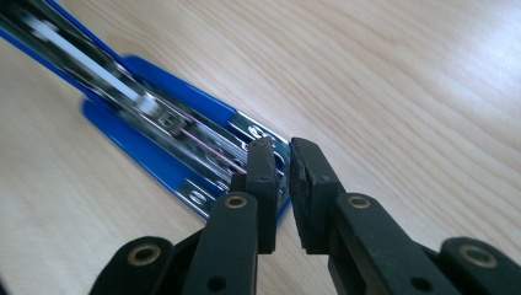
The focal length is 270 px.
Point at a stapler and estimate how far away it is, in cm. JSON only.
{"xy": [181, 132], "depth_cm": 14.7}
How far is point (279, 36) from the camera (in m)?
0.183
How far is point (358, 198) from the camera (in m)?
0.070
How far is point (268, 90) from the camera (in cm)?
16.8
